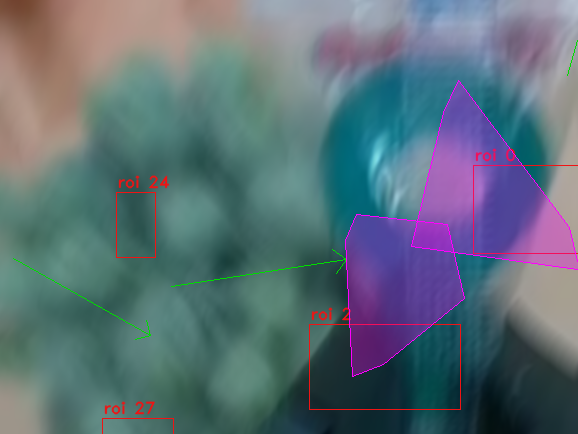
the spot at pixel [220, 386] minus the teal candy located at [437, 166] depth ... 10.7 centimeters
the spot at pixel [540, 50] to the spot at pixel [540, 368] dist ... 3.4 centimeters
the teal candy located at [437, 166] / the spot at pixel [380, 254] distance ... 1.1 centimeters
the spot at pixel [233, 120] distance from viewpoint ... 22.9 centimeters
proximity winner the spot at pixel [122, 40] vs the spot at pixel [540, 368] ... the spot at pixel [540, 368]
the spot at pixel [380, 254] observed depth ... 9.0 centimeters
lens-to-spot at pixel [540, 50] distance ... 8.8 centimeters
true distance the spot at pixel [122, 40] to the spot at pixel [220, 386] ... 23.5 centimeters
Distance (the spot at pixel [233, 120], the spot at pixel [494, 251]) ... 14.9 centimeters
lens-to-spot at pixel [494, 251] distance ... 8.7 centimeters
